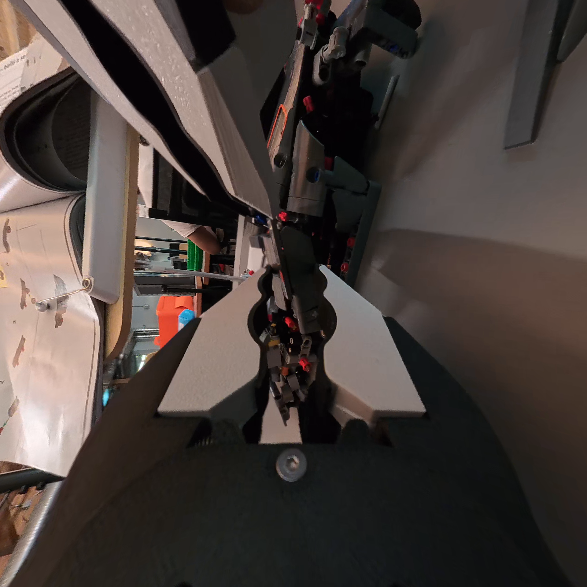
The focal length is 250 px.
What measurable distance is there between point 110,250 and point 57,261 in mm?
50

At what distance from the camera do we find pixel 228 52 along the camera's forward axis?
64 mm

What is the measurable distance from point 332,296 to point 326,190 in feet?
0.219

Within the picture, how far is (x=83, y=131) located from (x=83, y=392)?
0.230 meters

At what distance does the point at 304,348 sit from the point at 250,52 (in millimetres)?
162

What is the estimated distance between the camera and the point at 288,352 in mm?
189

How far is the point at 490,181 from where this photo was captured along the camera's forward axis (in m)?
0.091

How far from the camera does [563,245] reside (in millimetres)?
73

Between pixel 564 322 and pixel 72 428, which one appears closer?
pixel 564 322

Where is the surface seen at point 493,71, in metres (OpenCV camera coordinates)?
(0.074, -0.082, 0.090)

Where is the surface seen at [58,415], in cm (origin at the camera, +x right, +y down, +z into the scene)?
(-21.5, 11.1, 22.6)

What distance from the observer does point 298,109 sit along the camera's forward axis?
5.45 inches

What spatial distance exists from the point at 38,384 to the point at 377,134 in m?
0.365

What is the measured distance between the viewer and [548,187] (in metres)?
0.076

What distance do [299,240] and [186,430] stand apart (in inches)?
4.19

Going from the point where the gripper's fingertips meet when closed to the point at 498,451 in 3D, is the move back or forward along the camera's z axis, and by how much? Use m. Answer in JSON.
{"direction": "back", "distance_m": 0.097}

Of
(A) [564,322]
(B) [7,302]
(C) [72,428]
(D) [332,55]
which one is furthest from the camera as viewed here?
(B) [7,302]

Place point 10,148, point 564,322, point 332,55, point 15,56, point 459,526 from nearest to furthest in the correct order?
point 459,526 → point 564,322 → point 332,55 → point 10,148 → point 15,56

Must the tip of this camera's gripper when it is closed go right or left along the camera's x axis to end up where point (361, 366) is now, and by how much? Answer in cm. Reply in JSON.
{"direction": "right", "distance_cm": 2.0}

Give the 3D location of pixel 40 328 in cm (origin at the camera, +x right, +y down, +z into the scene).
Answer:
(-25.9, 3.6, 25.3)

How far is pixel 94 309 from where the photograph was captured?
221mm

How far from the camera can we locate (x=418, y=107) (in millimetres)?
120

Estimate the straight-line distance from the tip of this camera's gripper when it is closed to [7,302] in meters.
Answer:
0.348

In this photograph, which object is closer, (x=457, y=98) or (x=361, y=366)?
(x=361, y=366)

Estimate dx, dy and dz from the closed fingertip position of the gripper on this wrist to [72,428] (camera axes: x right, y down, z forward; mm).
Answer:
(-195, 134, 66)

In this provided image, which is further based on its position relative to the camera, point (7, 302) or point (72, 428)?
point (7, 302)

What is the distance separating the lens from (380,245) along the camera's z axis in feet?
0.465
